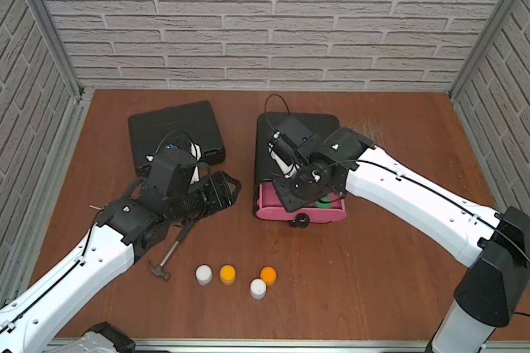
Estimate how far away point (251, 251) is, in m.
0.914
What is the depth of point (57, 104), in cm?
117.3
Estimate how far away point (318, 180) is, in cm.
56.0
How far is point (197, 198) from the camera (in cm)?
67.5
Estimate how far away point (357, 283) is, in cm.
87.0
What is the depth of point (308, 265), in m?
0.897
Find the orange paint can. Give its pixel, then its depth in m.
(268, 274), 0.844 m
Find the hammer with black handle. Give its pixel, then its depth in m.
(160, 271), 0.872 m
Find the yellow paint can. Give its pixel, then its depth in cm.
(227, 275), 85.2 cm
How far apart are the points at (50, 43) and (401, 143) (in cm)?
101.6
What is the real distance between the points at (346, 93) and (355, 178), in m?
0.745
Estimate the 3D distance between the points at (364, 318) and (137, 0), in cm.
92.4
